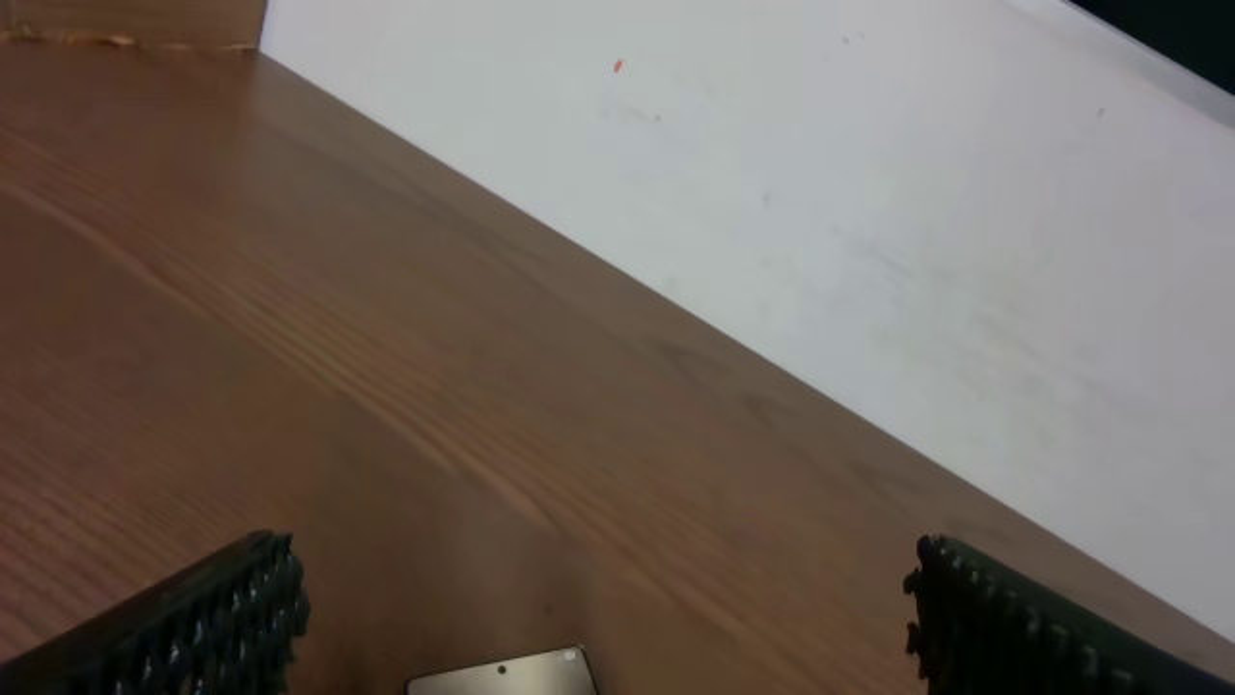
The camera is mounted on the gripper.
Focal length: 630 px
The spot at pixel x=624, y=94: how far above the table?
About 15 centimetres.
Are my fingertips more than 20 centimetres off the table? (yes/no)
No.
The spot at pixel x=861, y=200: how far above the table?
About 17 centimetres.
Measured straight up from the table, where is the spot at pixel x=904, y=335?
About 9 centimetres.
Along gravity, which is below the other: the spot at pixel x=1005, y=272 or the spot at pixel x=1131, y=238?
The spot at pixel x=1005, y=272.
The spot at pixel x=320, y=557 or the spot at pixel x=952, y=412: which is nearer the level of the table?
The spot at pixel x=320, y=557.
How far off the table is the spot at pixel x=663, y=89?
About 17 centimetres.
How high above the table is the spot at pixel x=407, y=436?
About 0 centimetres.
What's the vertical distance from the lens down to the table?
About 24 centimetres.
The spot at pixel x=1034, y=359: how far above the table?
About 13 centimetres.
